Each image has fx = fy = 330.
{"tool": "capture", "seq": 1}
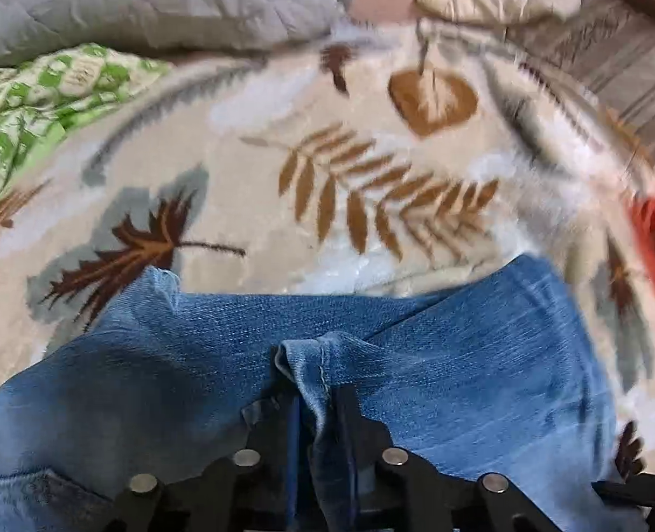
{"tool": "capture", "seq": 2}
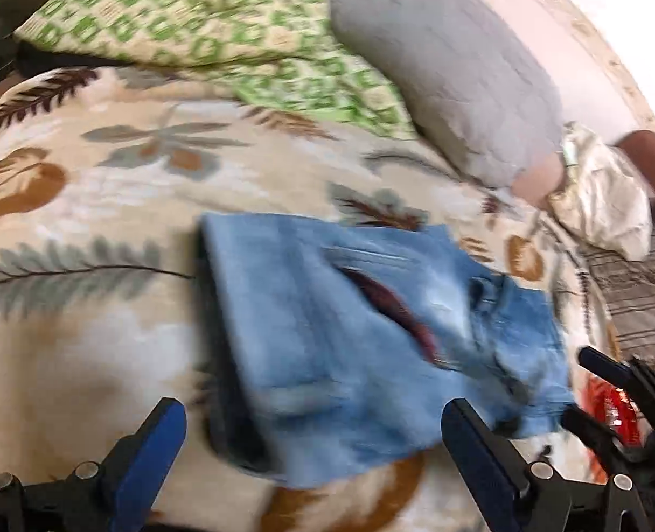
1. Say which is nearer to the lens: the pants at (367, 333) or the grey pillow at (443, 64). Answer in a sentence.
When the pants at (367, 333) and the grey pillow at (443, 64) are compared by distance to the camera, the closer is the pants.
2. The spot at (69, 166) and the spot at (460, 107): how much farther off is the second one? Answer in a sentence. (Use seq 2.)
The depth of the spot at (460, 107) minus the depth of the spot at (69, 166) comes out to 10.6 inches.
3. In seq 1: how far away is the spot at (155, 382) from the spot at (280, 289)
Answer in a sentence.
The vector from the spot at (280, 289) to the spot at (155, 382) has a length of 3.2 inches.
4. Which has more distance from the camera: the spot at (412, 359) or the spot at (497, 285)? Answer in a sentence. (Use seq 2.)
Between the spot at (497, 285) and the spot at (412, 359), the more distant from the lens is the spot at (497, 285).
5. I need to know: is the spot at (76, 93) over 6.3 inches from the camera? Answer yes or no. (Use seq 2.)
yes
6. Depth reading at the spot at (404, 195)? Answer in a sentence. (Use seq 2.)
The spot at (404, 195) is at a depth of 17.2 inches.
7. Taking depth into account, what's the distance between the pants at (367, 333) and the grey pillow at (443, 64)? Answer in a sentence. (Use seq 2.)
The segment joining the pants at (367, 333) and the grey pillow at (443, 64) has a length of 20.6 inches.
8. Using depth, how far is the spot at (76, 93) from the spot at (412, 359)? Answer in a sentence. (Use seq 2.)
The segment joining the spot at (76, 93) and the spot at (412, 359) has a length of 17.8 inches.
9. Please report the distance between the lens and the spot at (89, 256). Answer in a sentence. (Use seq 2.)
The distance from the camera to the spot at (89, 256) comes out to 7.7 inches.
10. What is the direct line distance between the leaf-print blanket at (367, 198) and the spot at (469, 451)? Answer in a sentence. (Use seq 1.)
The segment joining the leaf-print blanket at (367, 198) and the spot at (469, 451) has a length of 6.2 inches.
